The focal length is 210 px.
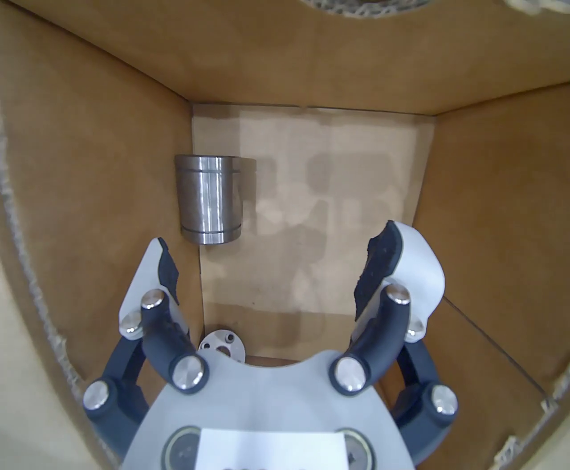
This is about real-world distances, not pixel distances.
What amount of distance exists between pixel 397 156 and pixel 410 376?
0.18 metres

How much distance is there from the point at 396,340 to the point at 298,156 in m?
0.17

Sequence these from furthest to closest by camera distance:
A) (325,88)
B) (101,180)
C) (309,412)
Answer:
(325,88)
(101,180)
(309,412)

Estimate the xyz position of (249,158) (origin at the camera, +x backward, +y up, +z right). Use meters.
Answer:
(-0.197, 0.066, -0.025)

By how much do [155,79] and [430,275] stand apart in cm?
18.8

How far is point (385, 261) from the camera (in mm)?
86

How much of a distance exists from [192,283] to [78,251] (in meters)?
0.13

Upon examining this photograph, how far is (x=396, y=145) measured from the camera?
0.18 meters

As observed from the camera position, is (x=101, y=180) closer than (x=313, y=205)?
Yes

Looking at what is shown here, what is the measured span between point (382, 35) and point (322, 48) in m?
0.03

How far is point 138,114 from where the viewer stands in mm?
125

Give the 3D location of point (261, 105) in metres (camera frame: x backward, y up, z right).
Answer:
(-0.183, 0.108, -0.012)

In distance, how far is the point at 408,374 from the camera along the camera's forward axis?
0.07 metres

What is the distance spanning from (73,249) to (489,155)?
0.24 meters

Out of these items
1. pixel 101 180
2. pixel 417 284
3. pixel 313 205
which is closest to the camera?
pixel 417 284

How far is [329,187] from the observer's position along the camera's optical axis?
7.84 inches

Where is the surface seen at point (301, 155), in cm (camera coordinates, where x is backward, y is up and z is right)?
(-19.3, 6.7, 2.3)

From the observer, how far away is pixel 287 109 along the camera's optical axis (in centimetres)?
18.2

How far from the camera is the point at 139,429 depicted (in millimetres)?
47

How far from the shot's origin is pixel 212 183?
0.527ft

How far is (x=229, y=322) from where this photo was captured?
25.7 centimetres

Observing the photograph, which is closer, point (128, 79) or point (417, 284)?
point (417, 284)

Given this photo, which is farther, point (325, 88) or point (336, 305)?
point (336, 305)
